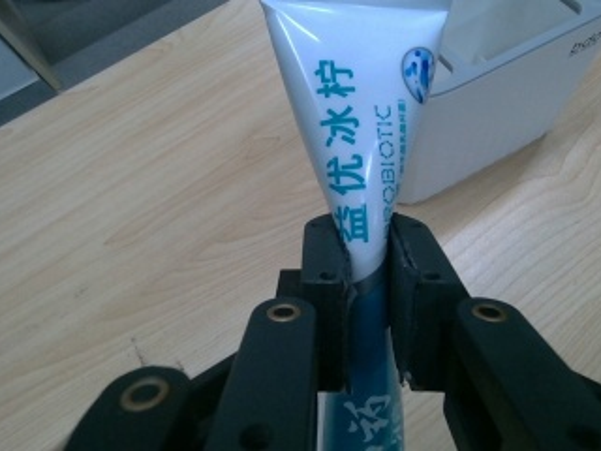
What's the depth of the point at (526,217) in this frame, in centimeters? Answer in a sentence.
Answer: Seen from the camera, the point at (526,217) lies at a depth of 26.9 centimeters.
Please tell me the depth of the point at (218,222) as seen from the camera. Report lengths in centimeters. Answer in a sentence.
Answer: Measured from the camera, the point at (218,222) is 30.7 centimeters away.
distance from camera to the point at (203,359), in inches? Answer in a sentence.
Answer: The distance between the lens and the point at (203,359) is 10.3 inches.
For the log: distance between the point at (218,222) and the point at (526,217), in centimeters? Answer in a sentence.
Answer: Between the point at (218,222) and the point at (526,217), the distance is 21.7 centimeters.
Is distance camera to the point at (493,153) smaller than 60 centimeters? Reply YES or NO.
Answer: YES
